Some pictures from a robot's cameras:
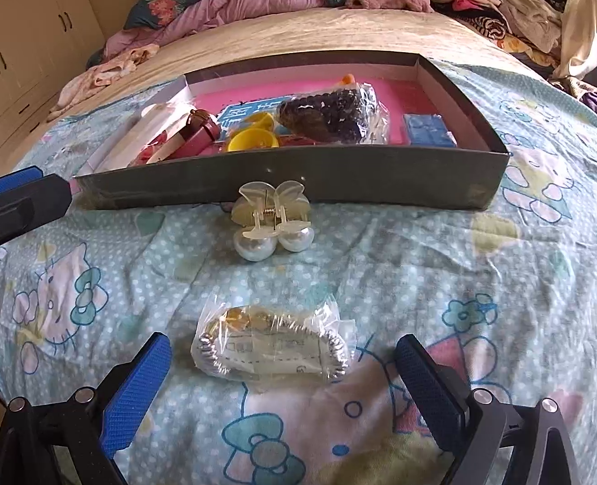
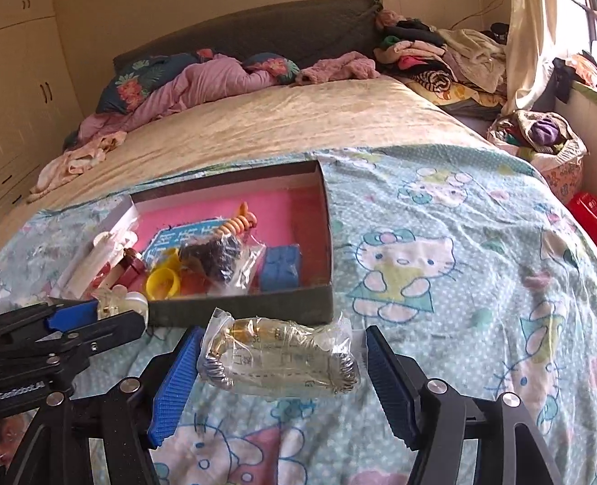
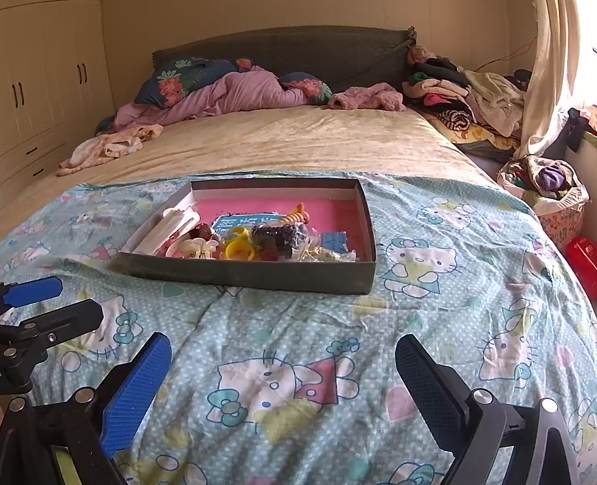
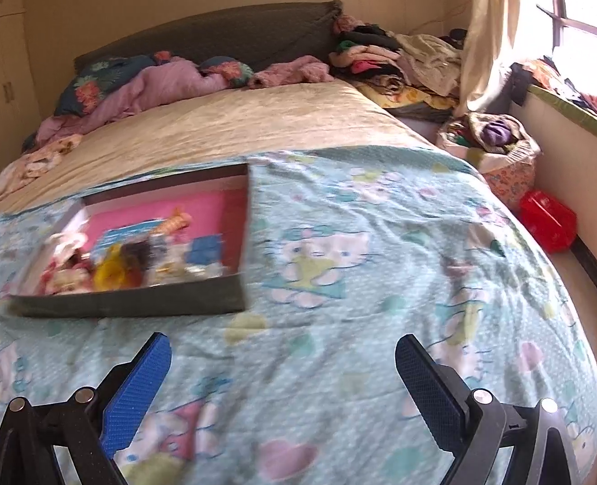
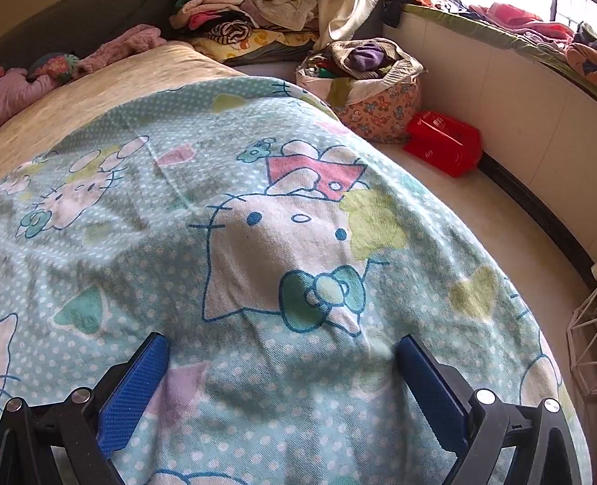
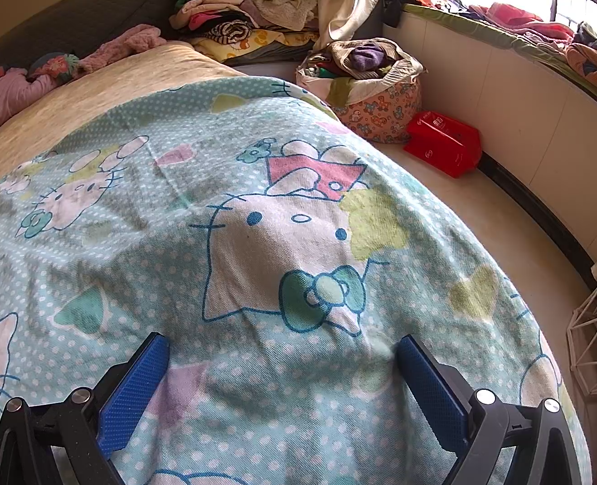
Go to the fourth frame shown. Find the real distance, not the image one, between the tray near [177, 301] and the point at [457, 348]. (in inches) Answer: 9 in
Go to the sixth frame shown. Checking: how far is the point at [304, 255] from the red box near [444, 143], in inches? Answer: 48 in
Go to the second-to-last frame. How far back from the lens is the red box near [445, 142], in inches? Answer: 41 in
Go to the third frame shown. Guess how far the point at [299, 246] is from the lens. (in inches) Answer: 12 in
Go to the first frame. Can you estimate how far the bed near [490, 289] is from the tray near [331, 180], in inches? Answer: 4 in
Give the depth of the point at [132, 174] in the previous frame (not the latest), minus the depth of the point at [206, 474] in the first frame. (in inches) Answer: 3 in
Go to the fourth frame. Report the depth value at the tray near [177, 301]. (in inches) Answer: 8 in
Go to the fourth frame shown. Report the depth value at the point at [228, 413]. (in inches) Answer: 6 in
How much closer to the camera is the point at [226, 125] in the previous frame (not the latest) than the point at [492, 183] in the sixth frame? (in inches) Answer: 35 in
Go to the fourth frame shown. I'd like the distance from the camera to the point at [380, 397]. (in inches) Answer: 6 in
